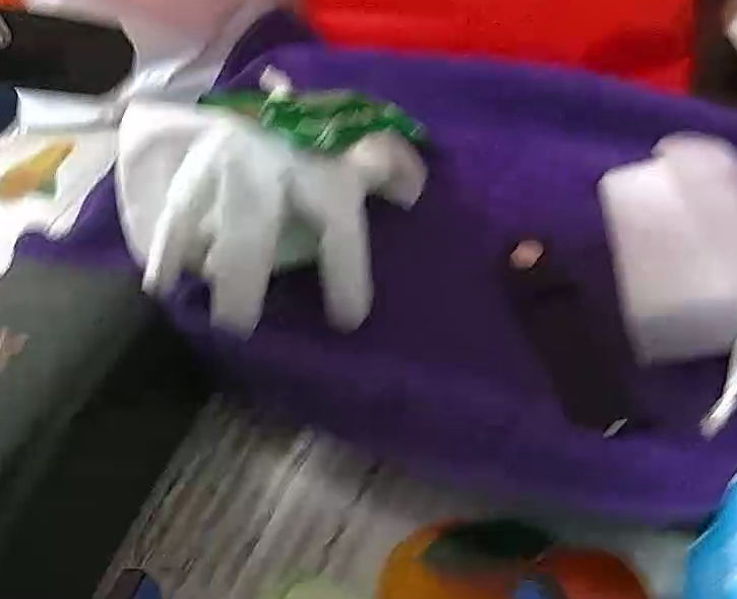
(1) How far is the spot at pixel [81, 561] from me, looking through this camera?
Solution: 16.8 cm, roughly.
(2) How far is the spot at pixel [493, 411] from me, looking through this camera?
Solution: 16.6 cm, roughly.
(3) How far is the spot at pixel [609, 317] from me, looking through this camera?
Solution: 22.4 cm, roughly.
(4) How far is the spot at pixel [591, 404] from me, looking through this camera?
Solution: 19.9 cm, roughly.
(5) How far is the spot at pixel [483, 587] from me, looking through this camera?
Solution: 16.7 cm, roughly.
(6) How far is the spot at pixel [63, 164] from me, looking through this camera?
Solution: 38.1 cm, roughly.
